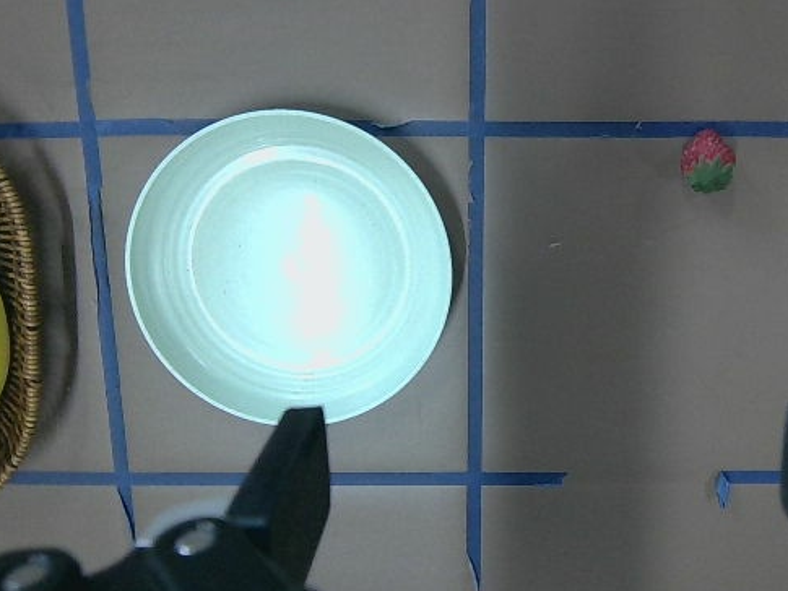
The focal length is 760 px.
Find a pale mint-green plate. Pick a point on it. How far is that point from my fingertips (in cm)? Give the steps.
Where the fingertips would meet: pixel (553, 426), depth: about 15.9 cm
Pale mint-green plate: pixel (288, 270), depth: about 47.3 cm
Ahead = object depth - fingertip depth = 47.3 - 15.9 = 31.4 cm
Right of the fingertips: about -14.2 cm
Down from the fingertips: about -2.1 cm
Distance = sqrt(ahead^2 + right^2 + down^2) = sqrt(31.4^2 + (-14.2)^2 + (-2.1)^2) = 34.5 cm
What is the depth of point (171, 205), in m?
0.455
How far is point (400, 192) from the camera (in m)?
0.457
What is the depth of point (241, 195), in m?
0.462
